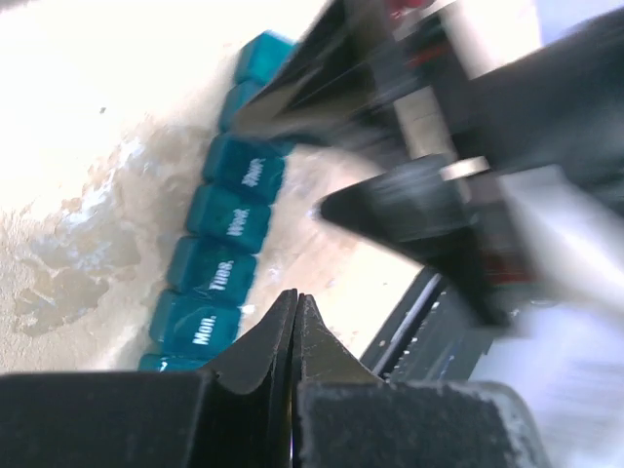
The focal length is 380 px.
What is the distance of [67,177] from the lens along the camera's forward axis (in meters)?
0.165

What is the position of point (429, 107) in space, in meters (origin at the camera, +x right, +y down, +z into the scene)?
(0.035, -0.041, 0.120)

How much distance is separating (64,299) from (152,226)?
5.0cm

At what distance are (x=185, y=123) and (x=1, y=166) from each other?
0.081 metres

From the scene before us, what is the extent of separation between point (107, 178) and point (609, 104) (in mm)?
193

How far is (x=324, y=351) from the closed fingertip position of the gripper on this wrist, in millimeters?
62

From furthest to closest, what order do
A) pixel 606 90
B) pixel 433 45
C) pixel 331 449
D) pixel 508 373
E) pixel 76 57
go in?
1. pixel 508 373
2. pixel 76 57
3. pixel 433 45
4. pixel 606 90
5. pixel 331 449

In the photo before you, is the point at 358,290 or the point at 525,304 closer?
the point at 525,304

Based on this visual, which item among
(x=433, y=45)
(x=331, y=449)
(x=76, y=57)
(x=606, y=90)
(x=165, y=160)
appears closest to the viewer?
(x=331, y=449)

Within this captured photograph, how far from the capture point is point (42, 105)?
157 millimetres

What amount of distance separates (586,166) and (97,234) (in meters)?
0.193

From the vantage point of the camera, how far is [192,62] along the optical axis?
0.647 ft

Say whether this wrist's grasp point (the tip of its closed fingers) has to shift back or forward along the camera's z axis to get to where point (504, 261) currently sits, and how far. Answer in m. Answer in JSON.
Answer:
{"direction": "back", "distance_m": 0.028}

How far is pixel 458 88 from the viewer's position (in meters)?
0.116

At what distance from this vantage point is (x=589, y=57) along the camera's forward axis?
107mm

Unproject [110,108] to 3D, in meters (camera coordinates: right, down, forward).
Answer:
(-0.096, -0.059, 0.174)

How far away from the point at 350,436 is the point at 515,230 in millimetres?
91

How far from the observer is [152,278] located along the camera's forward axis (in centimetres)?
19.2

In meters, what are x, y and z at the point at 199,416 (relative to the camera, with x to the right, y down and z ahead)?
(-0.010, 0.016, 0.033)

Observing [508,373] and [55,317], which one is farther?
[508,373]

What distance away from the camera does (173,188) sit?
19.6cm

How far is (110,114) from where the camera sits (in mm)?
174

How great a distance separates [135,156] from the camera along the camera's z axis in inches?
7.18

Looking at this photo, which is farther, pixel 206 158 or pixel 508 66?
pixel 206 158

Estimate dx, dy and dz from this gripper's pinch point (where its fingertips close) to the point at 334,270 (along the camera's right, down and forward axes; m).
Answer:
(0.020, 0.000, 0.128)

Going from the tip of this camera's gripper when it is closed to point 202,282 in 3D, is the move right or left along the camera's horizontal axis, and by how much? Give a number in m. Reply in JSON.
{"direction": "left", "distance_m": 0.050}

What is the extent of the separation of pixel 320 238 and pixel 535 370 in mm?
460
